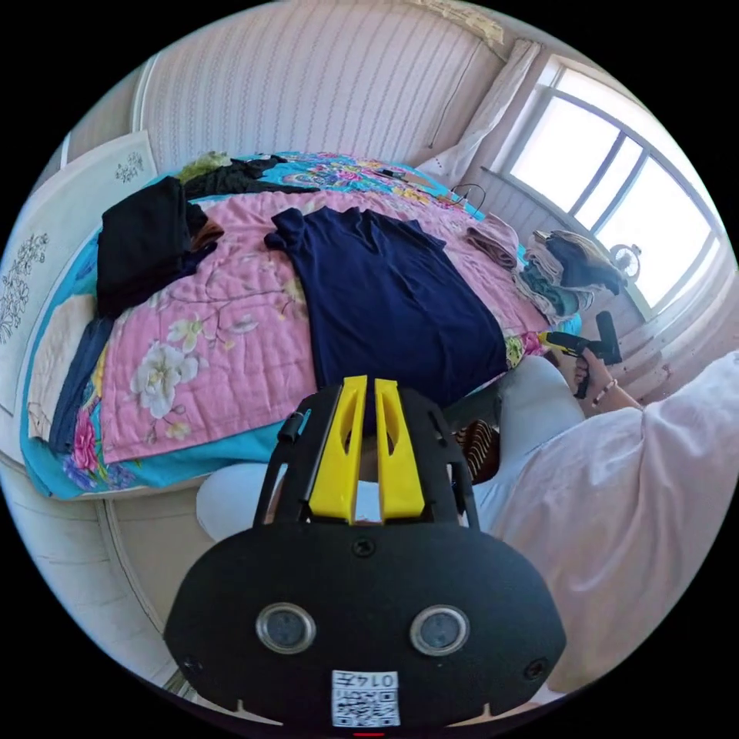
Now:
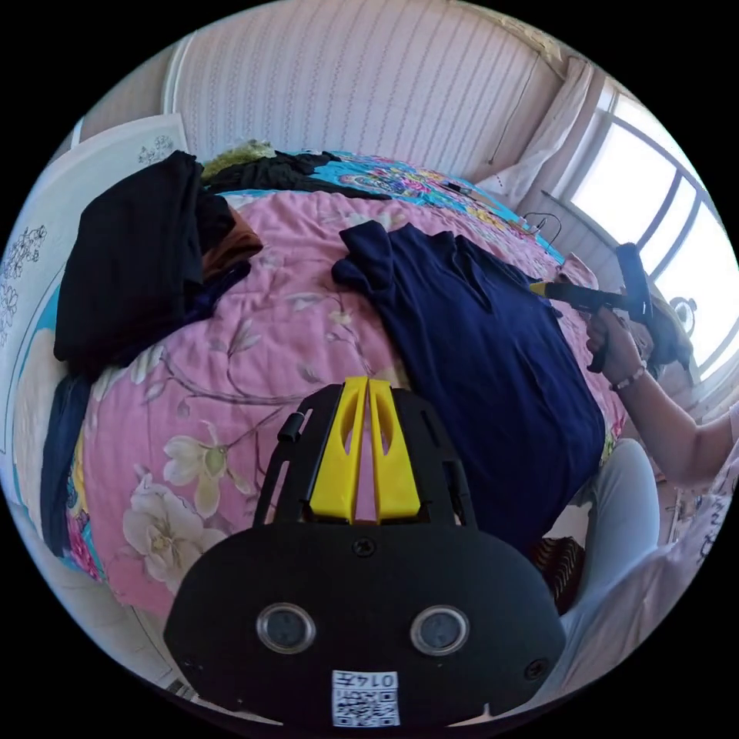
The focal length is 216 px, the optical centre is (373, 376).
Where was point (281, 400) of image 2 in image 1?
[232, 298]
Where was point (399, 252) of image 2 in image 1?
[313, 225]
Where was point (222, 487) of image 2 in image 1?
[198, 337]
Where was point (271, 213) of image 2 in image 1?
[229, 211]
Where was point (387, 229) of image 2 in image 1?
[307, 211]
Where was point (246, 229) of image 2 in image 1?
[214, 223]
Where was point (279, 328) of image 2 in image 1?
[233, 270]
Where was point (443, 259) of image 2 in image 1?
[349, 226]
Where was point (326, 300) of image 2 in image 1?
[261, 255]
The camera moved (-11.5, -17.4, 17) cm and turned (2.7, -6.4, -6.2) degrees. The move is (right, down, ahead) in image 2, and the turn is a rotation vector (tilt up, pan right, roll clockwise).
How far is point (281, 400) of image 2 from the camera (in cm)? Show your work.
Same point in image 1: (232, 298)
Lens distortion: too large to triangulate
Depth by eye ≈ 19.5 cm
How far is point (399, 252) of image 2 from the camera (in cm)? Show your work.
Same point in image 1: (313, 225)
Lens distortion: too large to triangulate
Depth by eye ≈ 36.3 cm
